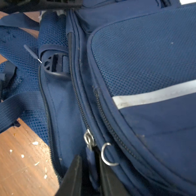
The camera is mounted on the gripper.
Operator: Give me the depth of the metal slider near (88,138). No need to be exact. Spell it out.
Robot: three inches
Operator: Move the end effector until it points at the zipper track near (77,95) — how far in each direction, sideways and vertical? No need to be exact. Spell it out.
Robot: left zero inches and up two inches
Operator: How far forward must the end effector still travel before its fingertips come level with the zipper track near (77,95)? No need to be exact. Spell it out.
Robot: one inch
